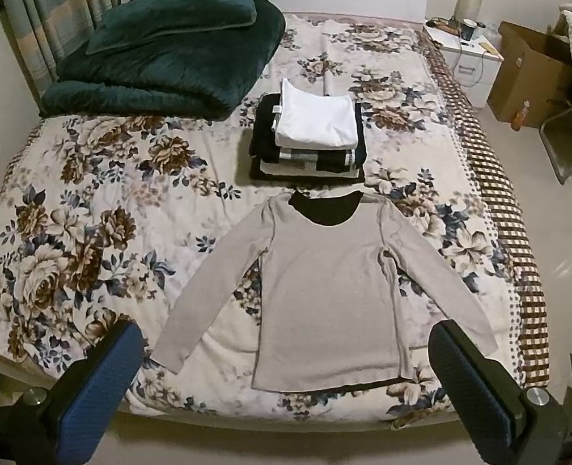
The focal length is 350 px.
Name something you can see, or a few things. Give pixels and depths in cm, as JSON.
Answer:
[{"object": "cardboard box", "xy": [537, 74], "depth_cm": 149.0}, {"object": "folded dark green blanket", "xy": [169, 57], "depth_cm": 104.2}, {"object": "floral bed", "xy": [84, 233], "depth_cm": 83.1}, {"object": "nightstand", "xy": [469, 57], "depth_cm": 154.0}]

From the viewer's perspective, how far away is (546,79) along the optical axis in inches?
58.65

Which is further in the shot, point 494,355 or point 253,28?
point 253,28

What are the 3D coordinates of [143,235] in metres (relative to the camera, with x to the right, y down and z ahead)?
(-0.363, 0.009, 0.837)

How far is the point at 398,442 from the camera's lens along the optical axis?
940mm

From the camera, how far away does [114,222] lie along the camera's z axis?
853 millimetres

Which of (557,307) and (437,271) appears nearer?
(437,271)

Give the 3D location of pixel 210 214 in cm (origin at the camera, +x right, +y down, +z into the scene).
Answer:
(-19.3, -4.6, 87.7)

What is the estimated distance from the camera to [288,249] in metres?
0.820

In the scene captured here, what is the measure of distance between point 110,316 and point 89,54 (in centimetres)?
101.7

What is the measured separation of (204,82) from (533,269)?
1.124 m

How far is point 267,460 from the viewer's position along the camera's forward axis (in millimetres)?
916

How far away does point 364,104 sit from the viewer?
1.134 metres

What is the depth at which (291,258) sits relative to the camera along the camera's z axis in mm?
809

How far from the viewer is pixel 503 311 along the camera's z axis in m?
0.712

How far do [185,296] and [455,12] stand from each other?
2.112 meters

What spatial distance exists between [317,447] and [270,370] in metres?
0.488

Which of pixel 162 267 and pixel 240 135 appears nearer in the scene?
pixel 162 267
